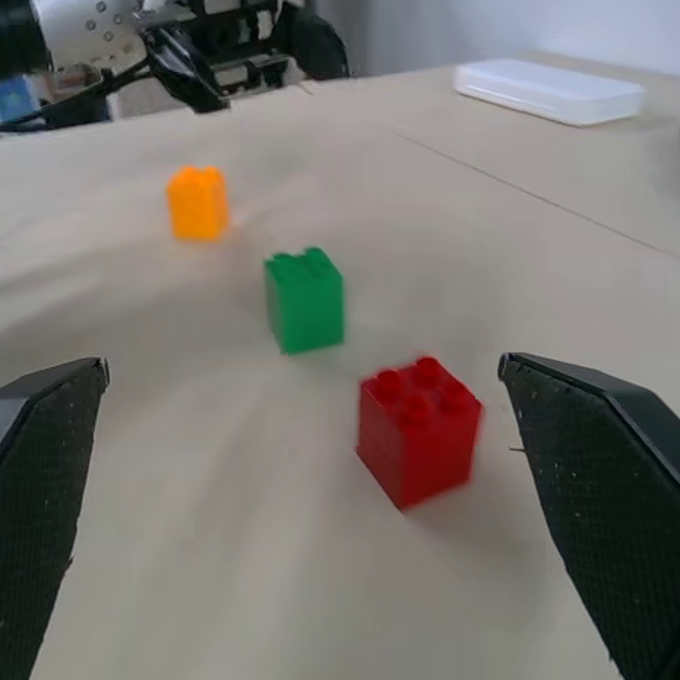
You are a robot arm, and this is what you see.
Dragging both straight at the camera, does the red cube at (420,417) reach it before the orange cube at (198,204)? yes
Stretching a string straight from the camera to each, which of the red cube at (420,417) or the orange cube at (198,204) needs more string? the orange cube
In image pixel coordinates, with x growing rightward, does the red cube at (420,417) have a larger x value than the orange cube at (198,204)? yes
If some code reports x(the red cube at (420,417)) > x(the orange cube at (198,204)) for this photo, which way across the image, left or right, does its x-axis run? right
